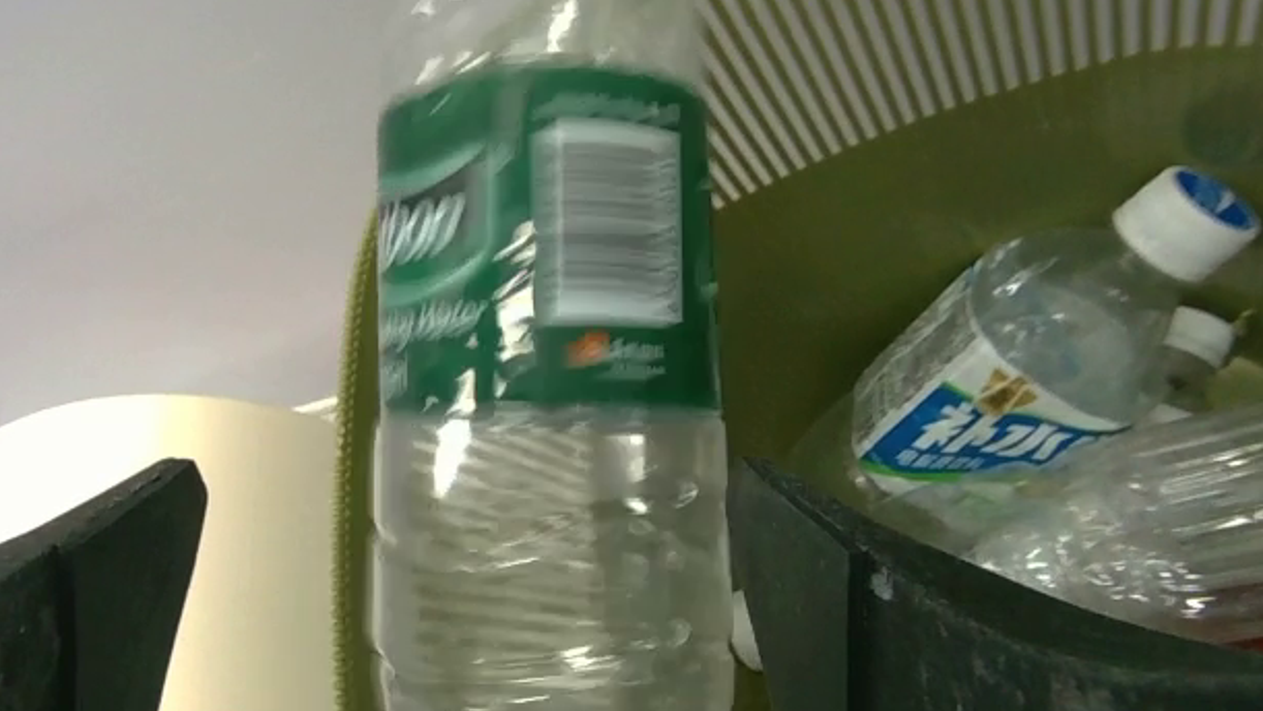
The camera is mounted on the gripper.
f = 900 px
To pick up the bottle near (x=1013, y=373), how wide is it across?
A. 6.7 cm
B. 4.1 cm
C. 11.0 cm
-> A
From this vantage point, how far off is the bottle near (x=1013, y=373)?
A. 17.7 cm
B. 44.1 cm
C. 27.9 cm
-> C
